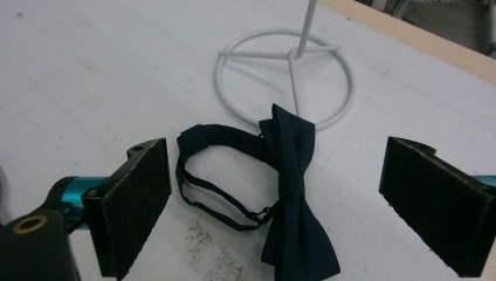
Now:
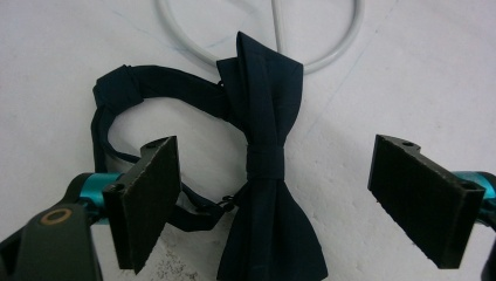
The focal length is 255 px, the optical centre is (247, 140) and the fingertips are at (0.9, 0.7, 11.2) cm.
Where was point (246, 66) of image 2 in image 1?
[278, 124]
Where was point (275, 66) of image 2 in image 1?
[296, 124]
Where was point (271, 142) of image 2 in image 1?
[295, 171]
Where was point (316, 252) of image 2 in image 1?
[330, 252]
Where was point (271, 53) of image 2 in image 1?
[293, 116]
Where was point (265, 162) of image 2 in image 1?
[292, 185]
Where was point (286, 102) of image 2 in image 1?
[304, 147]
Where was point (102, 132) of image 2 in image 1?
[182, 166]
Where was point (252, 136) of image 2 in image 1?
[282, 168]
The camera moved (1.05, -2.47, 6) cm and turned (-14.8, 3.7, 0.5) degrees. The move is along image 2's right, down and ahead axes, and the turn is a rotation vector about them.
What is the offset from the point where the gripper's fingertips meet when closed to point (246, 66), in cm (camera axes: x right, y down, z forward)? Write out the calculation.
In image 1: (278, 124)
Lens distortion: small
Without the rotation = (278, 124) rotated by (14.8, -3.7, -0.5) degrees = (262, 55)
Shift in x = 262 − 246 = 16 px
Pixels from centre = 262 − 247 = 15 px
Depth = (focal length × move right − pixels from centre × move ahead) ÷ shift = (255 × 1.05 − 15 × 6) ÷ 16 = (267.75 − 90) ÷ 16 = 177.75 ÷ 16 = 11.1 cm
Right of the camera = (x − centre x) × depth ÷ focal length = (246 − 247) × 11.1 ÷ 255 = 0.0 cm
Down from the camera = (y − centre y) × depth ÷ focal length = (66 − 140) × 11.1 ÷ 255 = -3.2 cm
From the fingertips = (right, down, depth) − fingertips = (0.0, -3.2, 11.1) − (0.9, 0.7, 11.2) = (-0.9, -3.9, -0.1) cm
Between the fingers? no
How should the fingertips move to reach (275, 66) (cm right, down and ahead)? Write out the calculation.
In image 1: (296, 124)
Lens distortion: small, but the shift is too small to rely on once the turn is undone
Depth by eye ≈ 12.0 cm
Right of the camera = (x − centre x) × depth ÷ focal length = (275 − 247) × 12.0 ÷ 255 = 1.3 cm
Down from the camera = (y − centre y) × depth ÷ focal length = (66 − 140) × 12.0 ÷ 255 = -3.5 cm
From the fingertips = (right, down, depth) − fingertips = (1.3, -3.5, 12.0) − (0.9, 0.7, 11.2) = (0.4, -4.2, 0.8) cm
Between the fingers? no
